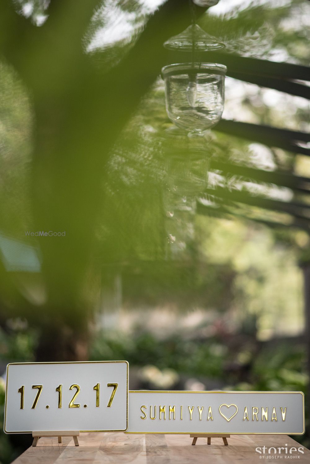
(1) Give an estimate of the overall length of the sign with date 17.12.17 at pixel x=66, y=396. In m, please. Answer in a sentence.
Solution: I'd say 0.34 m.
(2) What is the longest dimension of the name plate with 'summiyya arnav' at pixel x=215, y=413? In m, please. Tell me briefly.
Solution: 0.49 m.
